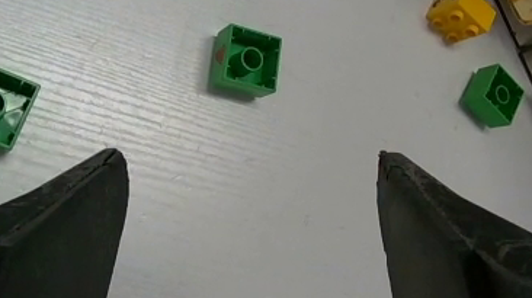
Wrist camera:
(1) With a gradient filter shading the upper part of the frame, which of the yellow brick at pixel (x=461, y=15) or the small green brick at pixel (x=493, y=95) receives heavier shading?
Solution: the yellow brick
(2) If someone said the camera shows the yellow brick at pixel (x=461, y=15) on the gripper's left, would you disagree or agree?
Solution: disagree
